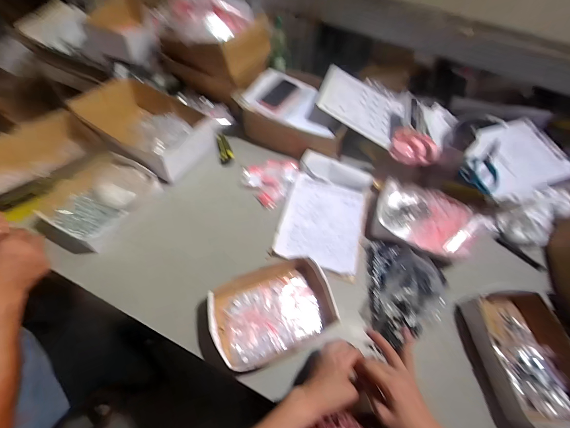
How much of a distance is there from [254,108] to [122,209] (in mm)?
453

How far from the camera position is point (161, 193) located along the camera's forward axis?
71.4 cm

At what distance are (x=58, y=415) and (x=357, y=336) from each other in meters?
0.715

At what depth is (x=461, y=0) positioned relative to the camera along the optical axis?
2.393 feet

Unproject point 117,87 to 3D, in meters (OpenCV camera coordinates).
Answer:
(-0.533, -0.403, 0.845)

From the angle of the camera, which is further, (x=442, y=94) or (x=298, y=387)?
(x=442, y=94)

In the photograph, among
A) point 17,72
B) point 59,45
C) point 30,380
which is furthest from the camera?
point 17,72

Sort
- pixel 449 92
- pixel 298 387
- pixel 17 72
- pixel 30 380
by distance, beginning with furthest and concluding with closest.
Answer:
pixel 17 72 → pixel 449 92 → pixel 30 380 → pixel 298 387

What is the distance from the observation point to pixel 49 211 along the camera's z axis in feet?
2.151

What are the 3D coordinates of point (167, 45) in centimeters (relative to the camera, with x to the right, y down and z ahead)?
(-39.7, -56.9, 89.8)

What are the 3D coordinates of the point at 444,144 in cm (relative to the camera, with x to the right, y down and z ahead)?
(49.3, -21.4, 82.2)

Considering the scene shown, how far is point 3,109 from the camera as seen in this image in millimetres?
1591

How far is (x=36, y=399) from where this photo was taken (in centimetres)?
59.7

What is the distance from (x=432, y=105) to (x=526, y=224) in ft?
1.453

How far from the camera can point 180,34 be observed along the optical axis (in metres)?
0.831

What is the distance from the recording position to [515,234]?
2.355 ft

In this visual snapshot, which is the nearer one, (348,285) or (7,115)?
(348,285)

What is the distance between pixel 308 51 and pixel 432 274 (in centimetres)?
86.8

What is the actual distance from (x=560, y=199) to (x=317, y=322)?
0.668 m

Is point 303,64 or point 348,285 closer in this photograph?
point 348,285

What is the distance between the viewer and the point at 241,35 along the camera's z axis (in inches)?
31.95

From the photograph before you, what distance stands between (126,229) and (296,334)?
475 millimetres

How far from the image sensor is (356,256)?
68.5cm
